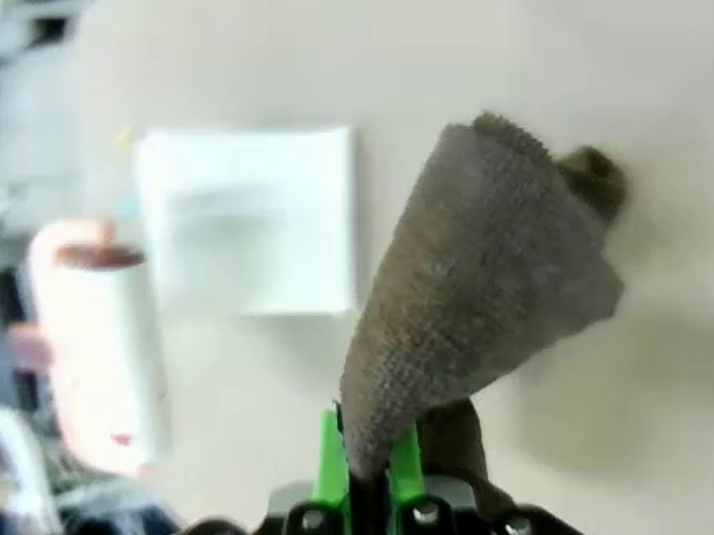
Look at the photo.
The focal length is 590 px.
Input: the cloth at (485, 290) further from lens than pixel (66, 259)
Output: nope
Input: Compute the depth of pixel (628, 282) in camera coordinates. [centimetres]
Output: 22.9 centimetres
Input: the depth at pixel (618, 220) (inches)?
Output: 8.9 inches
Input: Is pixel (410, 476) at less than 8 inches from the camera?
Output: yep
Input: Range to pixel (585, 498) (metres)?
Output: 0.257 metres
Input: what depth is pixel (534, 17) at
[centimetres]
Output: 23.6 centimetres
